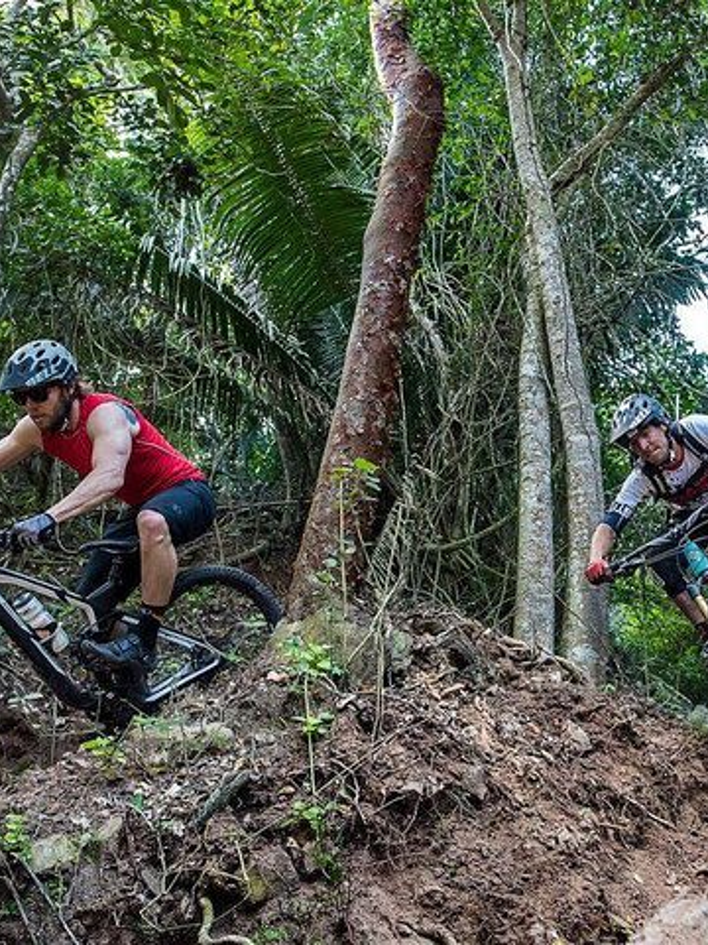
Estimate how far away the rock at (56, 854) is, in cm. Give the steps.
Endpoints: (27, 854), (80, 854)
Physical size ≈ 16.8 cm
Size in the image = 80 − 27 = 53 px
Focal length ≈ 810 px
Distance = focal length × physical size / size in the image = 810 × 16.8 / 53 = 256.8 cm
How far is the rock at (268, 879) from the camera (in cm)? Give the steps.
Endpoints: (264, 846), (264, 902)
Physical size ≈ 17.9 cm
Size in the image = 902 − 846 = 56 px
Distance = focal length × physical size / size in the image = 810 × 17.9 / 56 = 258.9 cm
